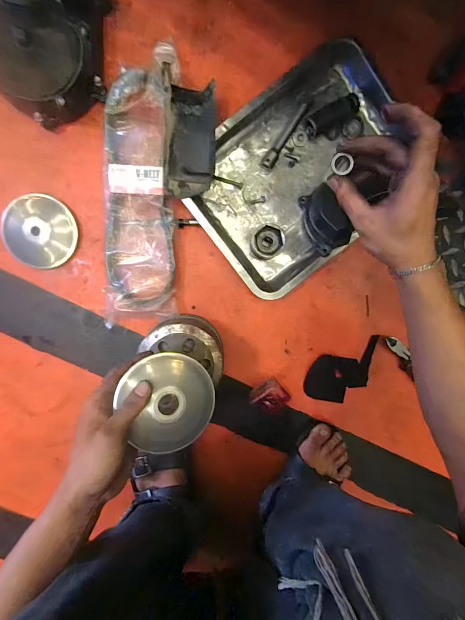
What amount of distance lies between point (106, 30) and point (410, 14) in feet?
1.56

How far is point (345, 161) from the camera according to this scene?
30.5 cm

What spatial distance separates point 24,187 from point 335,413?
2.184ft

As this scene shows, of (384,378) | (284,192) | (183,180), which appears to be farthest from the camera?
(384,378)

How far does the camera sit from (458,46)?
0.44 metres

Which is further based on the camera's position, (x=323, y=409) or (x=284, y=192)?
(x=323, y=409)

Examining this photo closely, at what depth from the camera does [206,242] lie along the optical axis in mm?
497

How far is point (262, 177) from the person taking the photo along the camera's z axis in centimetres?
48.1

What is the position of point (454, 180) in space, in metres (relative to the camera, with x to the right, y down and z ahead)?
(0.376, -0.220, 0.500)

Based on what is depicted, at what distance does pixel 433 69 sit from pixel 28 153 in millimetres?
659

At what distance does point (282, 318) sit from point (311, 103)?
0.34m

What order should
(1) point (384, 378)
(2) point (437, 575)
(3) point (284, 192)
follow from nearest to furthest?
(2) point (437, 575) < (3) point (284, 192) < (1) point (384, 378)

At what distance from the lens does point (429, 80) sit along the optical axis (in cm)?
48.3

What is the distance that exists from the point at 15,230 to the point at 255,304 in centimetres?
39.7

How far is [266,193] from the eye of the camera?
486 millimetres

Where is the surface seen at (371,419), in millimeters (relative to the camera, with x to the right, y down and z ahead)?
(268, 210, 567)

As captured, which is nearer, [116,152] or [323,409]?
[116,152]

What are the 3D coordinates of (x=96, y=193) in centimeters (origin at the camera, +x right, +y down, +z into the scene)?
(-22.1, -18.9, 47.8)

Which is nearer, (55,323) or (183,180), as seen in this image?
(183,180)

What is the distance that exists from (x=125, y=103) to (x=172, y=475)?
58.5cm

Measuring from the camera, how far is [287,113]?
0.46m

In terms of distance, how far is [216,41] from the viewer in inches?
18.02

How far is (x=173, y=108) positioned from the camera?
1.394ft
